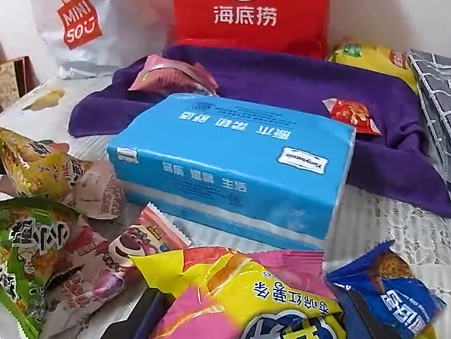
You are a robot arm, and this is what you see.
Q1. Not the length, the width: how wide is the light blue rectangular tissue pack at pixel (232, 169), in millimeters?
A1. 93

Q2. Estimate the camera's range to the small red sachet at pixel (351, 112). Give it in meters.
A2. 0.291

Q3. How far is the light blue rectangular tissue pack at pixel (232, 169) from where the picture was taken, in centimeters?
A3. 16.9

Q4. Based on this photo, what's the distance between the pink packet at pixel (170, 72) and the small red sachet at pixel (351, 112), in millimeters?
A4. 197

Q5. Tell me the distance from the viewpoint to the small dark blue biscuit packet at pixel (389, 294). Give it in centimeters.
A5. 15.7

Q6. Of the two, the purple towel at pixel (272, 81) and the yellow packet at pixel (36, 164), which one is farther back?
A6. purple towel

